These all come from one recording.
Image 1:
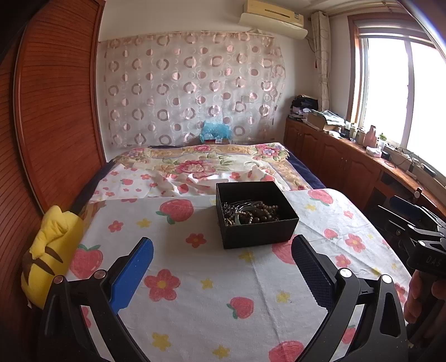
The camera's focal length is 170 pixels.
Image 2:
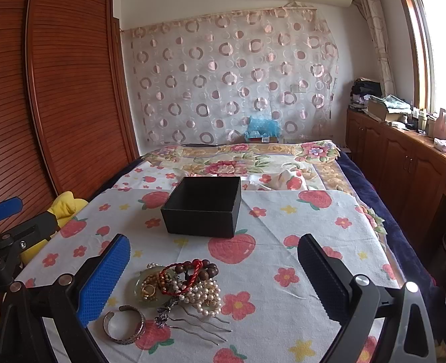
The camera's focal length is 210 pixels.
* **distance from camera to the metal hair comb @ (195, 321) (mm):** 212
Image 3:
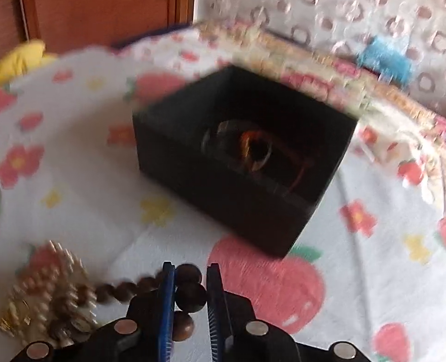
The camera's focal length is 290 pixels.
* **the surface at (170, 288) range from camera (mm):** 98
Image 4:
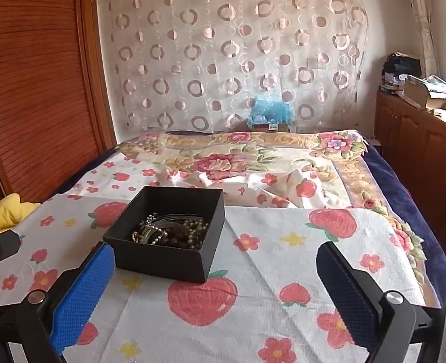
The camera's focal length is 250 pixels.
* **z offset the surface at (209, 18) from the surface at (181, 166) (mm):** 526
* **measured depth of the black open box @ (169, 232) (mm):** 339
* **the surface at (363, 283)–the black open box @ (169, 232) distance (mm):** 297
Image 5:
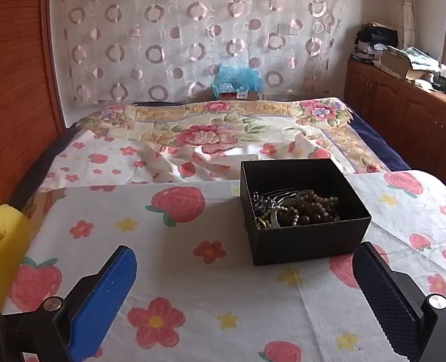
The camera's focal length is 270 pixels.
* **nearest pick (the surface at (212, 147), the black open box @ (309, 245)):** black open box @ (309, 245)
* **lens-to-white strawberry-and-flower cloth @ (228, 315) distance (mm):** 233
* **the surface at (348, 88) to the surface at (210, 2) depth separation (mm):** 405
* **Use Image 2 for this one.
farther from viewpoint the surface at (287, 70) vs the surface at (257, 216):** surface at (287, 70)
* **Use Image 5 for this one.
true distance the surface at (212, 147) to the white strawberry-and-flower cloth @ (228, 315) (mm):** 905
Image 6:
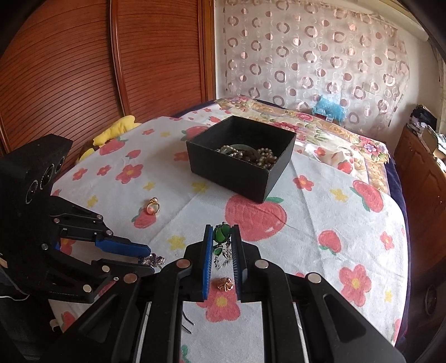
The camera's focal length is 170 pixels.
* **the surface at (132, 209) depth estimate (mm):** 222
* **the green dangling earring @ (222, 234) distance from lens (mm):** 122
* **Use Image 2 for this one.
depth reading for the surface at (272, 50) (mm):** 1744
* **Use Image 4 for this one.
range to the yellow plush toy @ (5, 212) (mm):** 497
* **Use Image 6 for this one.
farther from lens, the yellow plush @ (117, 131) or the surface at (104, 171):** yellow plush @ (117, 131)
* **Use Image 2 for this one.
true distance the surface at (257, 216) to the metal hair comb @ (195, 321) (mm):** 237
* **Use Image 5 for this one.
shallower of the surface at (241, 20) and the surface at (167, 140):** surface at (167, 140)
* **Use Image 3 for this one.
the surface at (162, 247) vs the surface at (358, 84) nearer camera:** surface at (162, 247)
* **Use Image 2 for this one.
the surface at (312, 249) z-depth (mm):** 90
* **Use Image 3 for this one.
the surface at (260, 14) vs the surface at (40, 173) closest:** surface at (40, 173)
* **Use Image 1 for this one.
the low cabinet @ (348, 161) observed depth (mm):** 1218
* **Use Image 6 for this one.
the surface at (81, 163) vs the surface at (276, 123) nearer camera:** surface at (81, 163)
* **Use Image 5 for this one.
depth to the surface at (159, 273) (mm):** 275
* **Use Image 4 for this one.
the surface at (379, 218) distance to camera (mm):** 347
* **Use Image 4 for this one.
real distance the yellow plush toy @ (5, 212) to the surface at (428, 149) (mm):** 2031
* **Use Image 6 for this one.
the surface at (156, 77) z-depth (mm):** 843
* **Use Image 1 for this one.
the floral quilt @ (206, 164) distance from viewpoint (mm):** 1219
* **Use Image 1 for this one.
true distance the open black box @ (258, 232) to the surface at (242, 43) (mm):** 2216
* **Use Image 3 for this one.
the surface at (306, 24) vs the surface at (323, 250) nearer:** surface at (323, 250)
